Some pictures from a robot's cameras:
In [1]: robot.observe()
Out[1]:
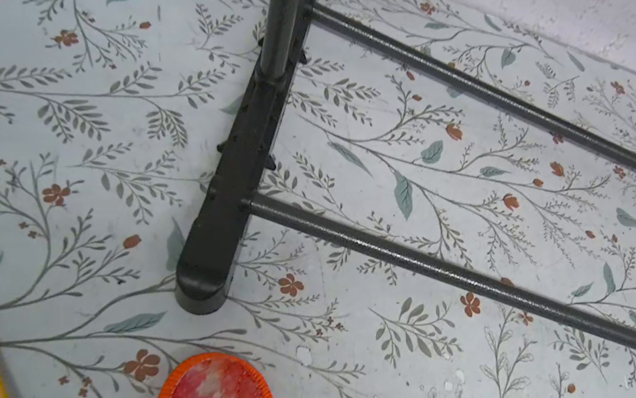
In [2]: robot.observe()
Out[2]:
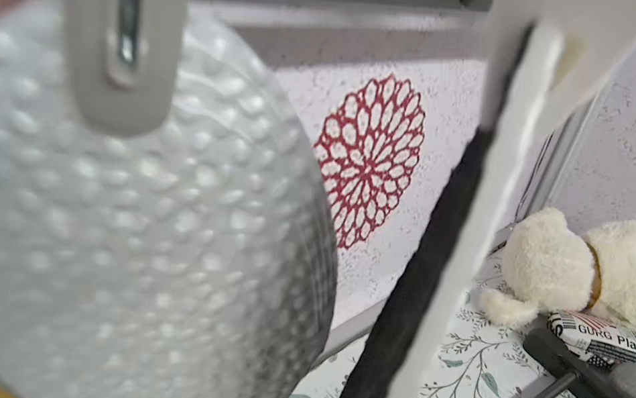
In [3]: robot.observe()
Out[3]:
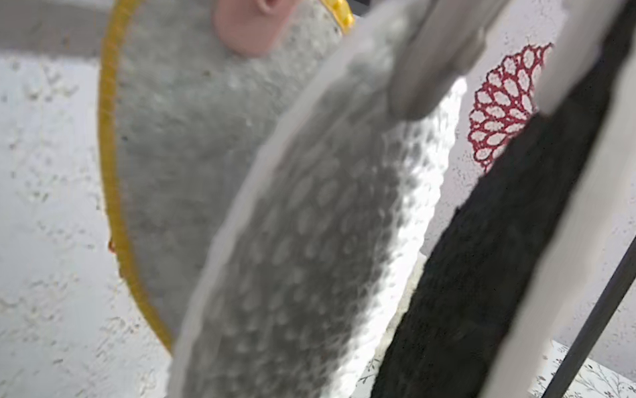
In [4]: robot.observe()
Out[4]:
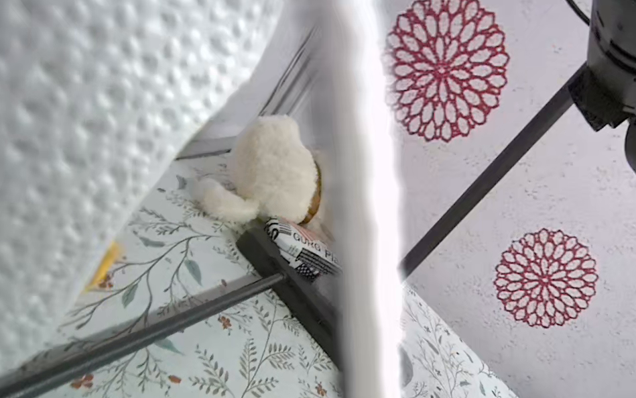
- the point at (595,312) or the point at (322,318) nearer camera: The point at (322,318)
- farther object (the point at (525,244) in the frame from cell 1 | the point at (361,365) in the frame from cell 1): The point at (525,244) in the frame from cell 1
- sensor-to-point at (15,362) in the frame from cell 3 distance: 28.0 cm
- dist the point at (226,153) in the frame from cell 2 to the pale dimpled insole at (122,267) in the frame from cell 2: 2.7 cm
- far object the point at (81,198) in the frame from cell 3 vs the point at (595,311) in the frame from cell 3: The point at (595,311) in the frame from cell 3
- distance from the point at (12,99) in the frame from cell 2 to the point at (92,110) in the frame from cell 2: 1.1 cm
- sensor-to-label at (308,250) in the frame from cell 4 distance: 54.5 cm
